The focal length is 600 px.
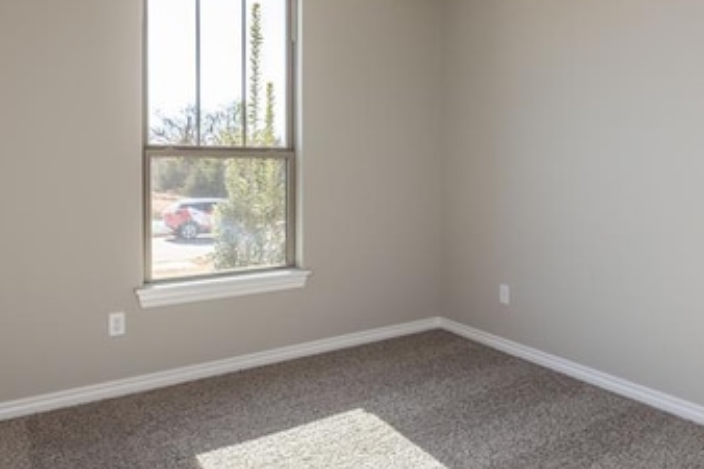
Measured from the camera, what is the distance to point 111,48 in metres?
3.22

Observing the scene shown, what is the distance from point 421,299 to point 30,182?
2.52 meters

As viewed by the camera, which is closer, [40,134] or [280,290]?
[40,134]

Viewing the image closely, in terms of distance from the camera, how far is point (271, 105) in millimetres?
3783

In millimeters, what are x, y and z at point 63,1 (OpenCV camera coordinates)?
(-1414, -1175, 3094)

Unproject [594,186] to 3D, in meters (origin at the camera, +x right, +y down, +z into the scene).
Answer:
(1.36, -0.27, 3.16)

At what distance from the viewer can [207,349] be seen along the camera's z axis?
3653 millimetres

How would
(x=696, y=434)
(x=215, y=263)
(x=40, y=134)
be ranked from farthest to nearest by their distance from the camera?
1. (x=215, y=263)
2. (x=40, y=134)
3. (x=696, y=434)

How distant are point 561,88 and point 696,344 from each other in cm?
156

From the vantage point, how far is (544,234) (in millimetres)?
3513

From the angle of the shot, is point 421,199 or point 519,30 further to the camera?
point 421,199

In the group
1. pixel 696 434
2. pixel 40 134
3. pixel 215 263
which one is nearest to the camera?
pixel 696 434

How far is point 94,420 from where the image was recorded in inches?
123

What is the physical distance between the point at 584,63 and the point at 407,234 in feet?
5.66

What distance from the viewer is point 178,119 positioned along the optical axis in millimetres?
3503

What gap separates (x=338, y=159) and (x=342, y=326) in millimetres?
1110

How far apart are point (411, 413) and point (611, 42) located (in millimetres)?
2189

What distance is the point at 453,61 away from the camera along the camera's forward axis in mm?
4117

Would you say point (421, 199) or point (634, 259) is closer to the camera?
point (634, 259)

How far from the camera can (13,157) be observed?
3.09 m

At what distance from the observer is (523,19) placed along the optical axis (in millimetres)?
3493

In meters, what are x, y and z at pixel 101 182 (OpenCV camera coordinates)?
(-1.28, -0.29, 3.30)

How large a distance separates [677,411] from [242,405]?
2.16 metres
